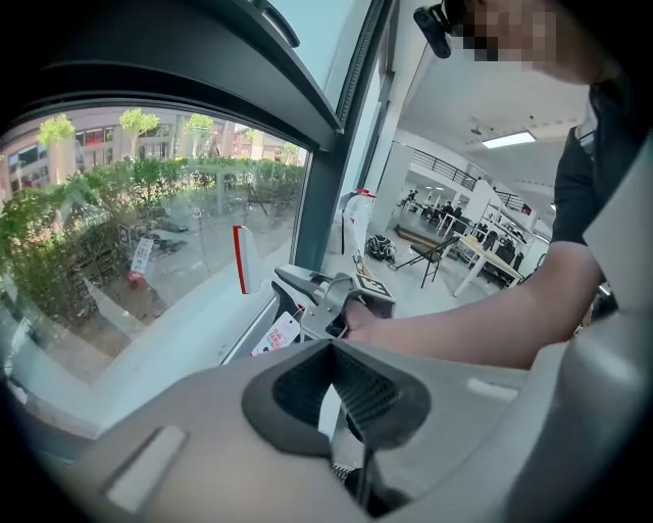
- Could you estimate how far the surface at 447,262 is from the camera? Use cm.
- 289.6 centimeters
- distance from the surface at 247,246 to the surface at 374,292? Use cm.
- 22.2 centimeters
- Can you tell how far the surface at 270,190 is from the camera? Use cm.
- 41.1 centimeters
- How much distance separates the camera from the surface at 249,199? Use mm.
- 351 millimeters
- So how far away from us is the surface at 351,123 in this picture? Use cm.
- 39.6 centimeters
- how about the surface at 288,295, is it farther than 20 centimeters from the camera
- Yes
